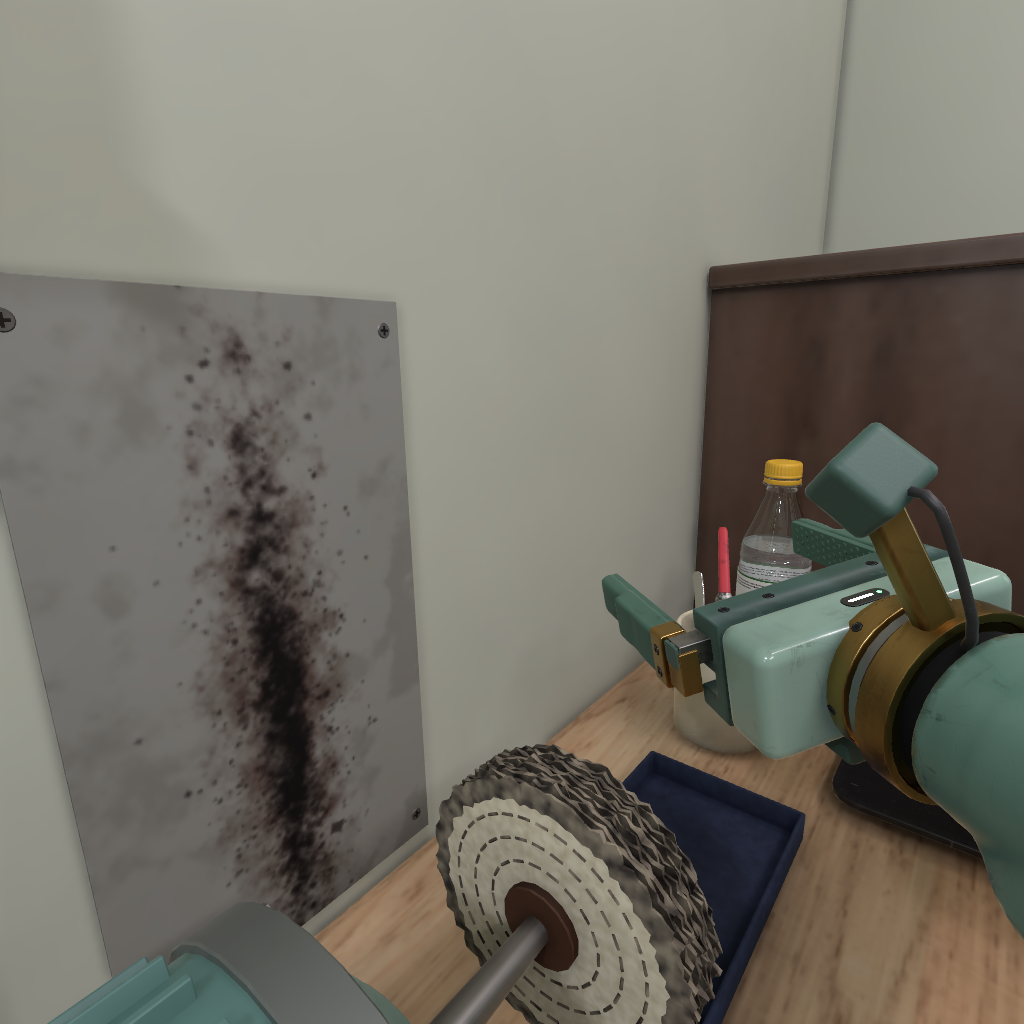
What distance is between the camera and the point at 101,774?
24.3 centimetres

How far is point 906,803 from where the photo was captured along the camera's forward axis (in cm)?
40.7

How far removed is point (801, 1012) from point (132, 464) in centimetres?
39.4

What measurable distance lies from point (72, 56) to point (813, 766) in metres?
0.584

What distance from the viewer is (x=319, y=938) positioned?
339 mm

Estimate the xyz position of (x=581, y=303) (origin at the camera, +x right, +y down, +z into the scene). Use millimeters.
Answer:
(53, -159, 463)

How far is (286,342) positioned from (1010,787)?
0.988ft

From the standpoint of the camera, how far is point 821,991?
12.05 inches

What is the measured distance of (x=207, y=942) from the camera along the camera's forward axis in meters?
0.133

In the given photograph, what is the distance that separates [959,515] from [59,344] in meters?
0.656

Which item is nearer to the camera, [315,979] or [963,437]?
[315,979]

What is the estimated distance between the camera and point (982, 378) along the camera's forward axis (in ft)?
1.700

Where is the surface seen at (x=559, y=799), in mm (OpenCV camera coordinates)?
(14, 87, 183)

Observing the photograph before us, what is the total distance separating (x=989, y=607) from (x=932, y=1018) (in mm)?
239

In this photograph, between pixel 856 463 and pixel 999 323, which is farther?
pixel 999 323

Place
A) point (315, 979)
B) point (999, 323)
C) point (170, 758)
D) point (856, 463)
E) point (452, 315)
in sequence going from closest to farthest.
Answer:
point (315, 979) → point (856, 463) → point (170, 758) → point (452, 315) → point (999, 323)

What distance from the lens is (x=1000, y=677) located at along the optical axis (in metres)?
0.170

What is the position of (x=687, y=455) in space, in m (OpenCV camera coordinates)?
(0.190, -0.061, 0.660)

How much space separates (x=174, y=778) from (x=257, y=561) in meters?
0.100

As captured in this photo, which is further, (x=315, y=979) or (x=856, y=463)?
(x=856, y=463)

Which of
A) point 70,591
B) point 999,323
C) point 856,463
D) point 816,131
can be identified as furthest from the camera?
point 816,131

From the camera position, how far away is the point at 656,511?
618 mm

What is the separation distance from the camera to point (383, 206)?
312mm
